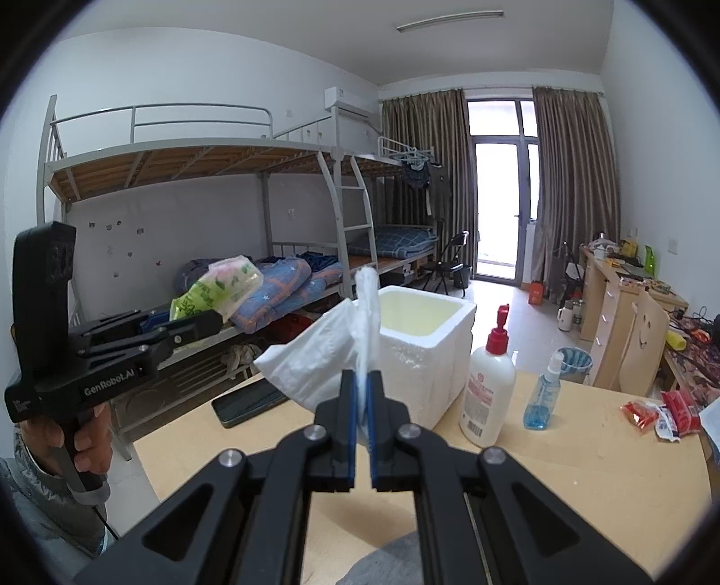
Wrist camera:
Question: Please verify whether the lens is less than 1.7 m from the spot at (423,125). Yes or no?
Answer: No.

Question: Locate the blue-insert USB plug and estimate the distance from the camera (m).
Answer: Not found.

Question: At which pixel can you see the foam box, and how far away, in m?
Answer: (432,351), 0.29 m

